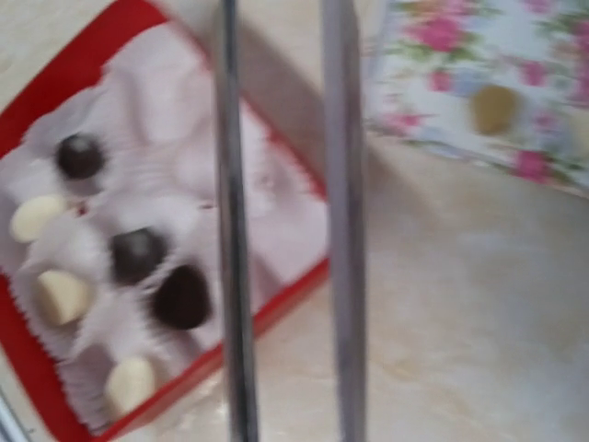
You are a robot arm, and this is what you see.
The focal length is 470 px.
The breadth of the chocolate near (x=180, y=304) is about 2.9 centimeters.
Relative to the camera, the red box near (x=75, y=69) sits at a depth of 25.3 centimeters.
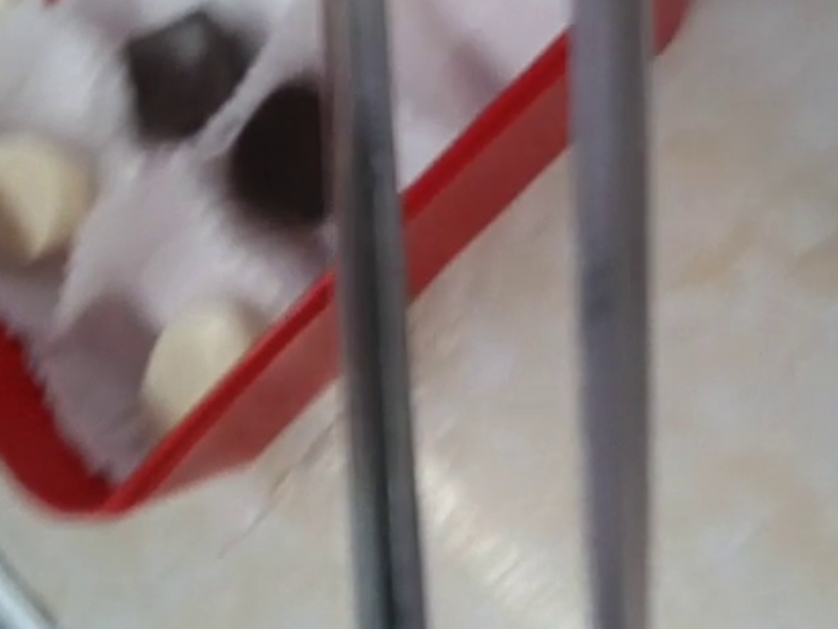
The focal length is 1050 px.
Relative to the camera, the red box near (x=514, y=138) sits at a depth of 19.7 centimeters.
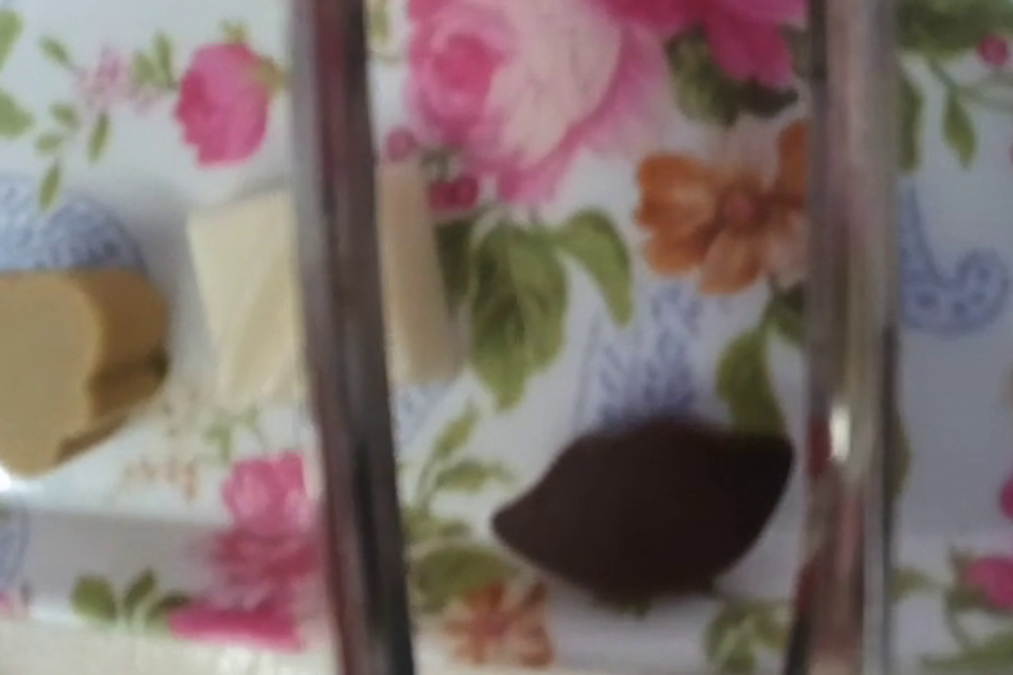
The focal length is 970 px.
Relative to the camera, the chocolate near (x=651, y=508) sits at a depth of 10.3 centimeters.
